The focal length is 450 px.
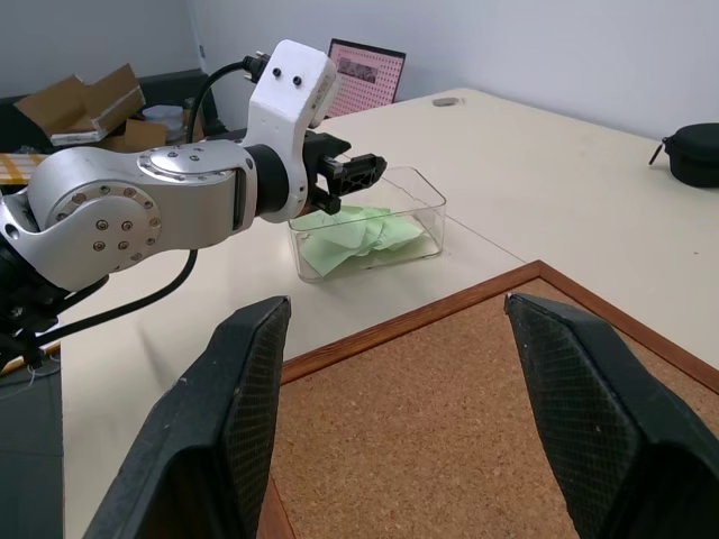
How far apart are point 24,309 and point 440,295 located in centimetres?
28.4

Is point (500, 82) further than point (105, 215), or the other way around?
point (500, 82)

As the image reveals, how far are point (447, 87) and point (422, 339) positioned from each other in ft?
2.572

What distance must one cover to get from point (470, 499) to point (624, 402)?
7.62 inches

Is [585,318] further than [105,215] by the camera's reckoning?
No

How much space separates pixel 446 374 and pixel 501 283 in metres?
0.113

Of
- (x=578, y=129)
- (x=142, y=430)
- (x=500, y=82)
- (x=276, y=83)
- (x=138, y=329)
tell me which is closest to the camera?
(x=142, y=430)

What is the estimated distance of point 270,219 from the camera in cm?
33.3

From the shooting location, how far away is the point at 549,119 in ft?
2.380

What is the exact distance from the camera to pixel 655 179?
52.5 centimetres

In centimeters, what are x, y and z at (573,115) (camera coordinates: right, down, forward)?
(36.7, -26.0, 73.1)

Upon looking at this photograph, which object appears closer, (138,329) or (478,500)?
(478,500)

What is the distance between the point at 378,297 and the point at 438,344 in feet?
0.251

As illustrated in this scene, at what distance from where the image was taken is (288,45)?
0.901ft

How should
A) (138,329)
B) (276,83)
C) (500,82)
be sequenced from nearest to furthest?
(276,83), (138,329), (500,82)

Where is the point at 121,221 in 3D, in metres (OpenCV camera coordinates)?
(-0.119, -0.025, 0.226)

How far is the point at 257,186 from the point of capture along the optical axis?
0.291 m

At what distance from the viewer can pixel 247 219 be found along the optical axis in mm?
292

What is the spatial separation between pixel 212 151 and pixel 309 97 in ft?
0.224

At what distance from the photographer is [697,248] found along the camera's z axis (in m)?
0.405

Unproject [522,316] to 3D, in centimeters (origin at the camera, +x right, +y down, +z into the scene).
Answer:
(3.7, 1.0, 9.5)

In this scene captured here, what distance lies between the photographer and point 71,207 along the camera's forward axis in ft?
0.694

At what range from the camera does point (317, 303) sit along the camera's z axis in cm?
37.2
